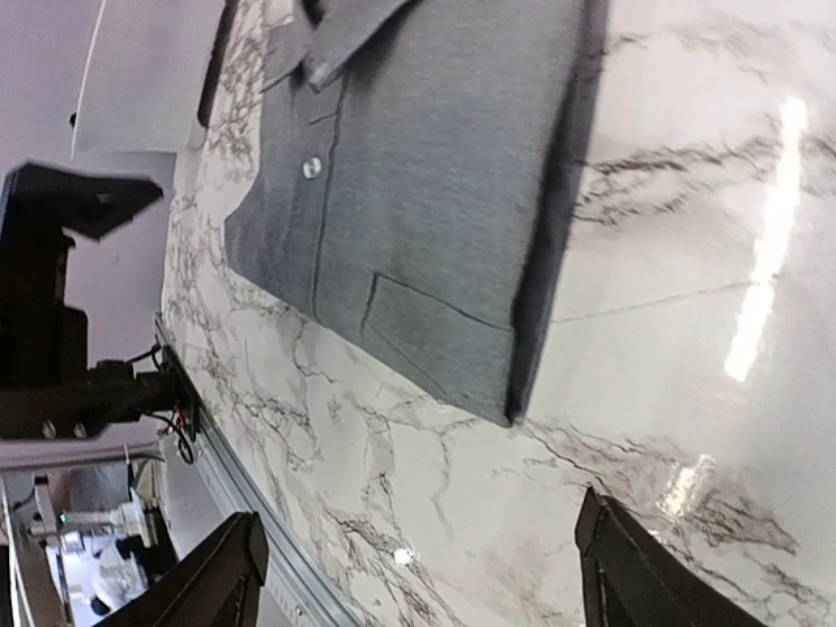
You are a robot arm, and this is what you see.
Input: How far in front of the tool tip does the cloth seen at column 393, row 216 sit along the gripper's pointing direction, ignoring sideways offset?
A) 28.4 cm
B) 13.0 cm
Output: B
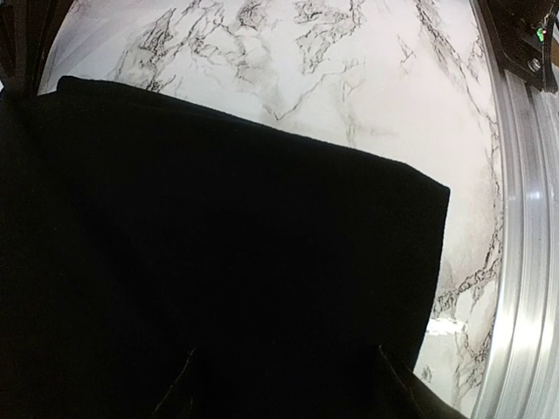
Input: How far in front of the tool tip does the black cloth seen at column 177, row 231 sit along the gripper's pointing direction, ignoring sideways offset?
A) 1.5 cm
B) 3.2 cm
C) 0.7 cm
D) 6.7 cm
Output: B
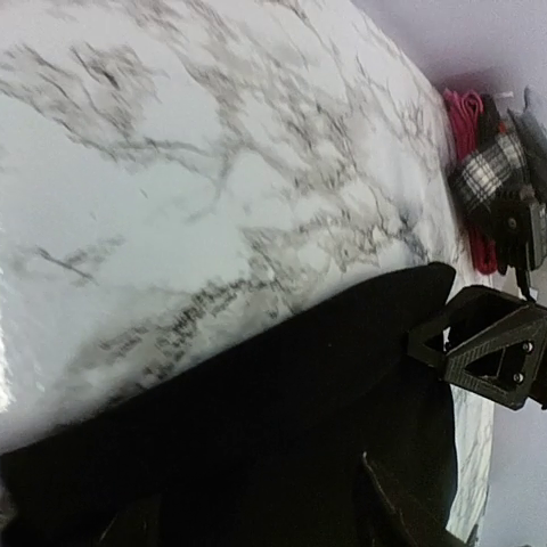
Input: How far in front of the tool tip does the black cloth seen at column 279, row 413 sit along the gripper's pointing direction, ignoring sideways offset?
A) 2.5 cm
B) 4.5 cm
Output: B
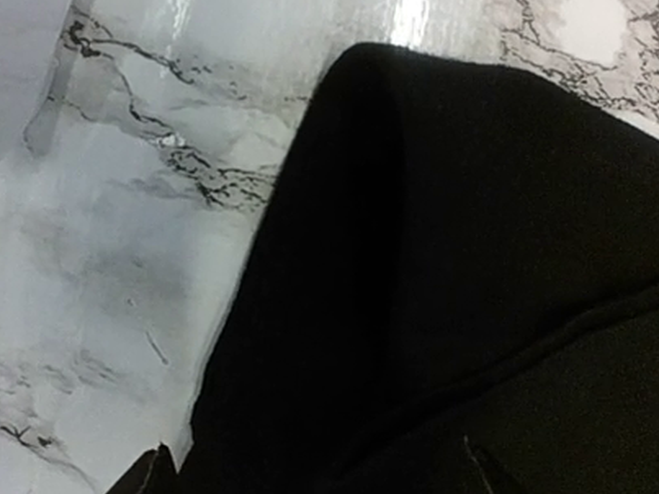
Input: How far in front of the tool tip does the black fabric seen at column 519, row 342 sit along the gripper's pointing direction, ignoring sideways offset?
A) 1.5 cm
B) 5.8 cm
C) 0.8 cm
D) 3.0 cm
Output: D
